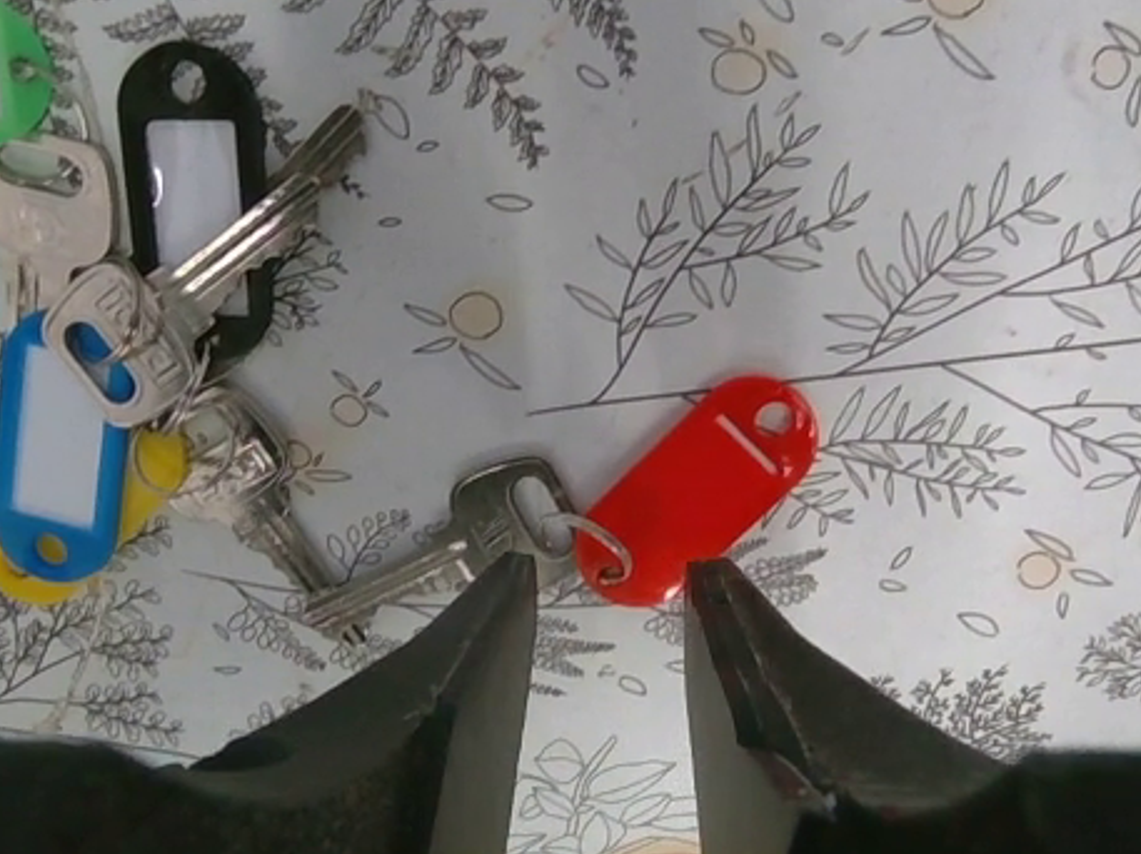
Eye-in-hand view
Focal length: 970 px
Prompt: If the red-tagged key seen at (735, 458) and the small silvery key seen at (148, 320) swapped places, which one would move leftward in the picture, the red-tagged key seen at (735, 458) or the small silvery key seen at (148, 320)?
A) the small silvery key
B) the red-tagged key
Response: B

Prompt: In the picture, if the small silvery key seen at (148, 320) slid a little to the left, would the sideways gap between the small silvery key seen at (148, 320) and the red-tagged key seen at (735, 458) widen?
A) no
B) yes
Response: B

